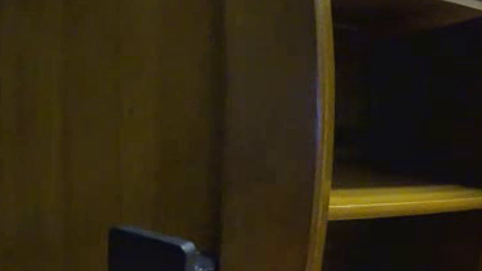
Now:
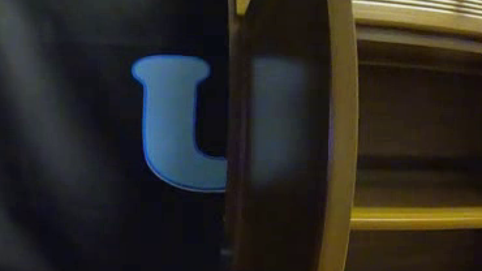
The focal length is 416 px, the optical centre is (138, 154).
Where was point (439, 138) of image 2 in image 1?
hidden
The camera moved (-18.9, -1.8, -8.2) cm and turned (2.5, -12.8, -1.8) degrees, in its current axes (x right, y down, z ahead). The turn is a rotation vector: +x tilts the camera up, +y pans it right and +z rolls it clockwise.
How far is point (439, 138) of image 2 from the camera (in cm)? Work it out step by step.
Match in image 1: hidden, so can't triangulate
Estimated depth ≈ 64.7 cm
